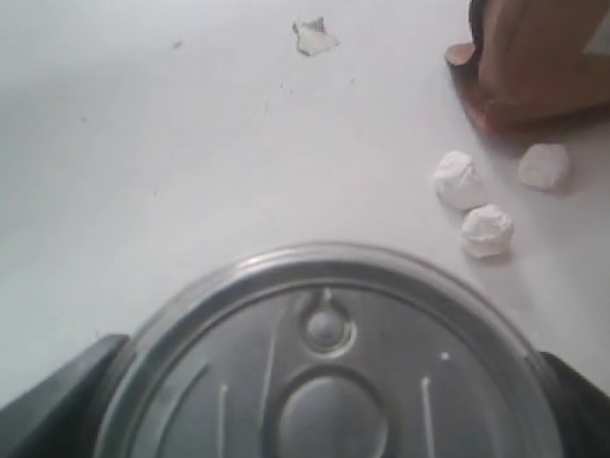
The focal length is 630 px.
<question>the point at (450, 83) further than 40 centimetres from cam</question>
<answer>nope</answer>
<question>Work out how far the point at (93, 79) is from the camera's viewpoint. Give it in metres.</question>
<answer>0.313 metres</answer>
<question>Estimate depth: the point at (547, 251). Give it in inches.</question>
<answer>10.7 inches</answer>
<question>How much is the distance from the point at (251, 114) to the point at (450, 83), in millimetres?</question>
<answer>99 millimetres</answer>
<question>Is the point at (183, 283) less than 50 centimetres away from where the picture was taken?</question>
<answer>yep</answer>
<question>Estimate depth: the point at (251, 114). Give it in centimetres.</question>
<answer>30.3 centimetres</answer>
